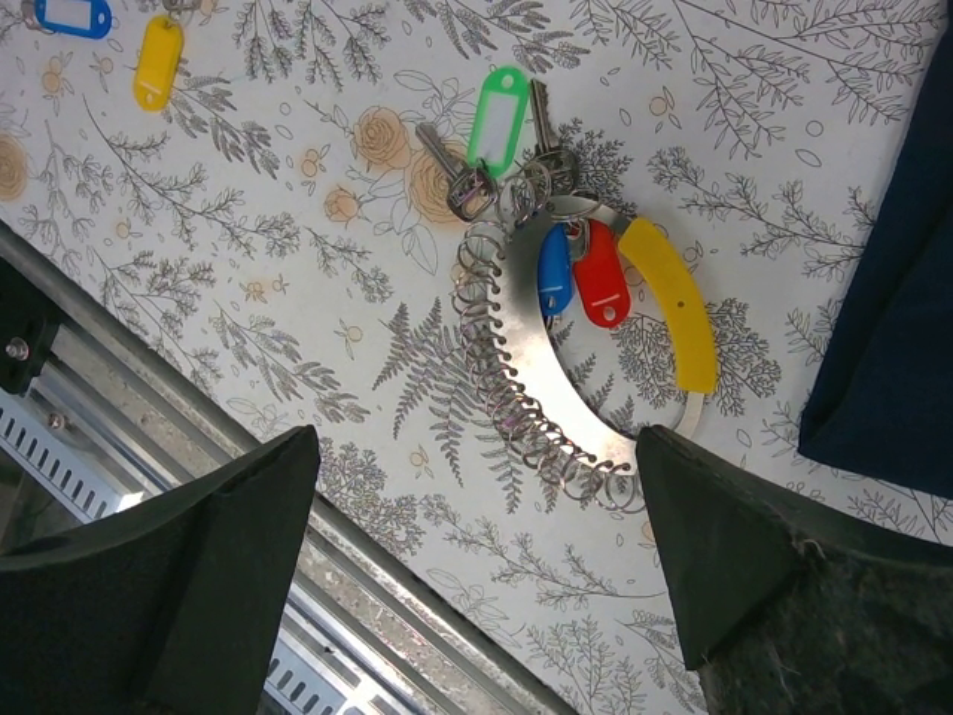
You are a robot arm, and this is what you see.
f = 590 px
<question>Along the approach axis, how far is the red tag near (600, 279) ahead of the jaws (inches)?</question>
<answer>Roughly 4.5 inches.</answer>
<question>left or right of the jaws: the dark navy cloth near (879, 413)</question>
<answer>The dark navy cloth near (879, 413)? right.</answer>
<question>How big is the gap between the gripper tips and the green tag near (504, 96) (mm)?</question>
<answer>The gap is 180 millimetres.</answer>
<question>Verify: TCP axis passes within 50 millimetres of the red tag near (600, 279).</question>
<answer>no</answer>
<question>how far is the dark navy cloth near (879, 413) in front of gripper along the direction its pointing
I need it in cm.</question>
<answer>About 4.3 centimetres.</answer>
